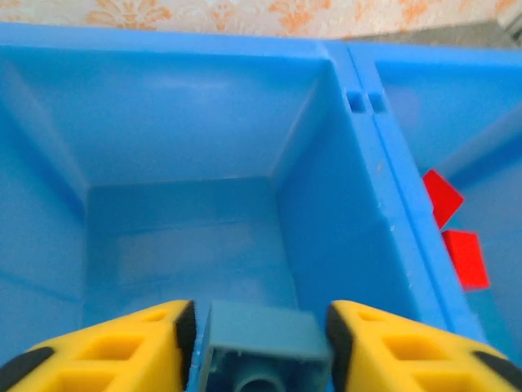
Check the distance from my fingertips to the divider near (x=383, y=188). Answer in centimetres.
~6.6 cm
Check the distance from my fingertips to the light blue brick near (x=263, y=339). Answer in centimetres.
~1.4 cm
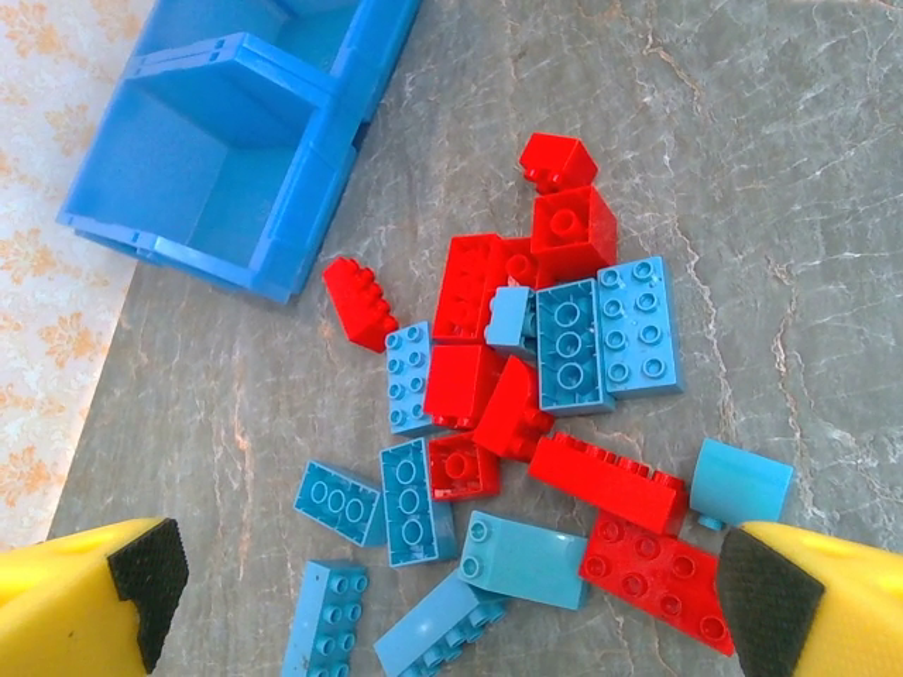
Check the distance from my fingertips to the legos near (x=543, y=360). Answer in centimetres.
~19.4 cm
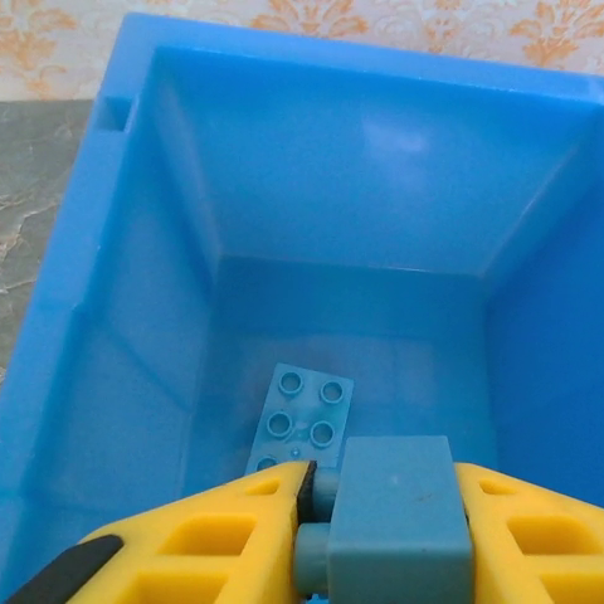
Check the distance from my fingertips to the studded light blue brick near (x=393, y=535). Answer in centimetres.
~2.7 cm
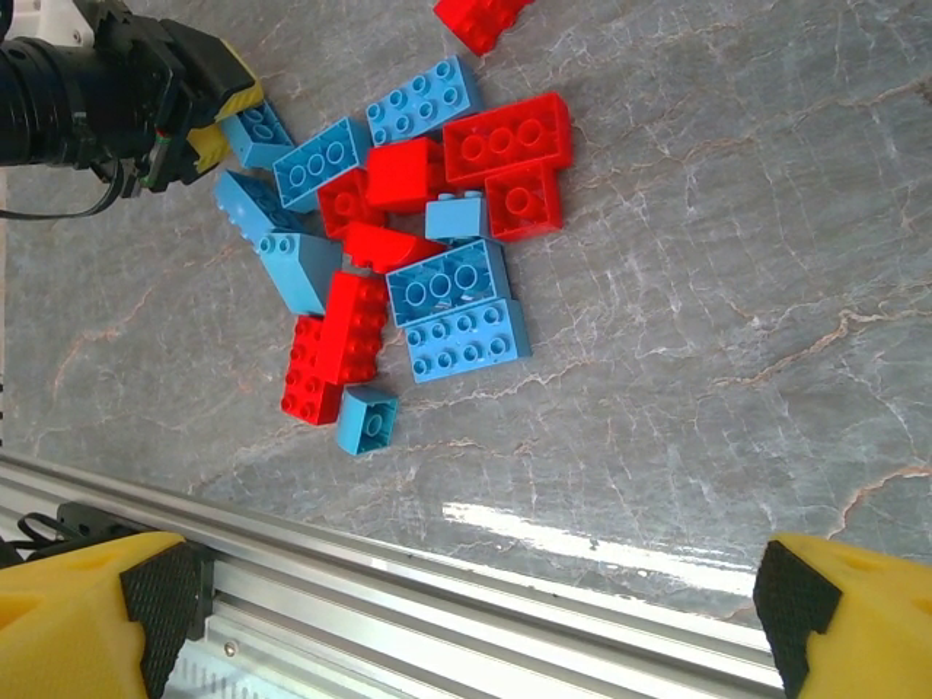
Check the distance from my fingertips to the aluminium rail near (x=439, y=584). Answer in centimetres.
~26.3 cm
